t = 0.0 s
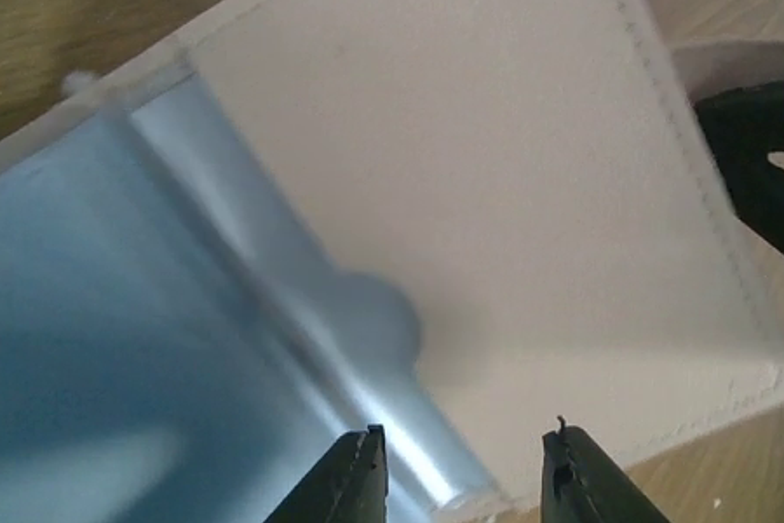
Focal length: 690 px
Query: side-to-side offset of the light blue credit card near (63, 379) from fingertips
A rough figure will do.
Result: left 55 millimeters
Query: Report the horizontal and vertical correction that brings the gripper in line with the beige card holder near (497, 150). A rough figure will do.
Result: right 5 millimeters; up 38 millimeters
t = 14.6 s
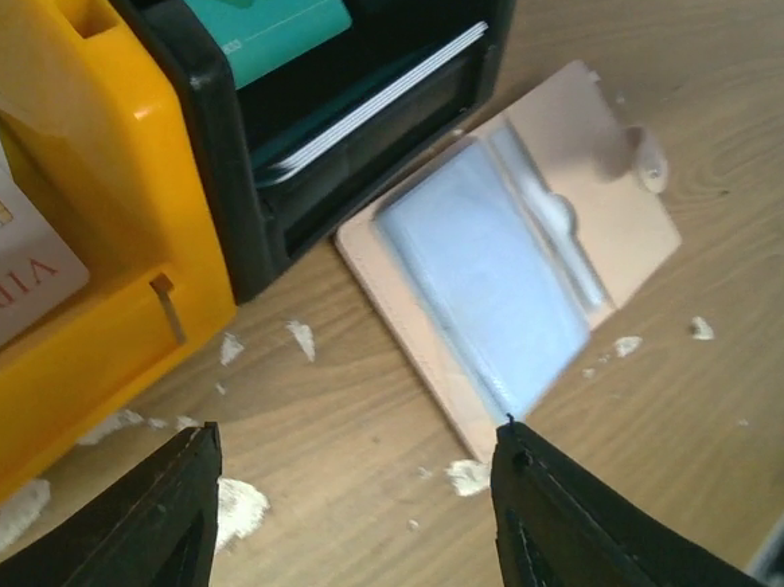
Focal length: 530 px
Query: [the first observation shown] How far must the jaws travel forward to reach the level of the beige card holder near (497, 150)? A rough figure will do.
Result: about 27 millimeters
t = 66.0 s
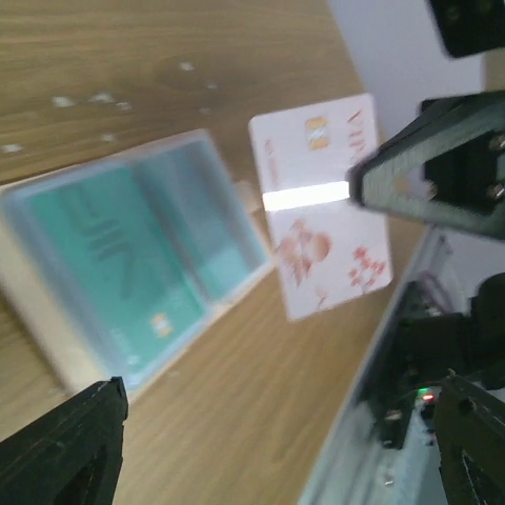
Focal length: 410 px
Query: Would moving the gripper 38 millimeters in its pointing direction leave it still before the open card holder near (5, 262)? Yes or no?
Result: yes
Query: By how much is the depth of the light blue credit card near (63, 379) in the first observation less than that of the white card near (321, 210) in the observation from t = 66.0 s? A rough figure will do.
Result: 80 millimeters
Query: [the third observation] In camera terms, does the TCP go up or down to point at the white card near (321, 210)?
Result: up
